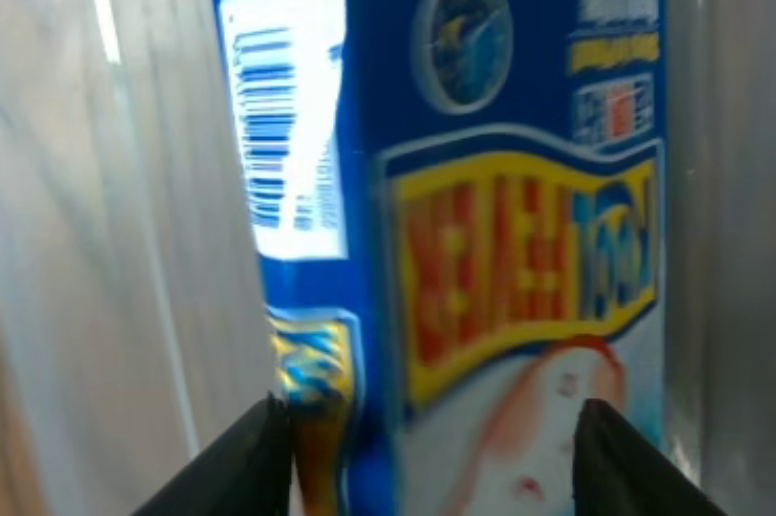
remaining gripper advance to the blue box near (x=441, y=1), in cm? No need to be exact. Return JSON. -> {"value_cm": 1}
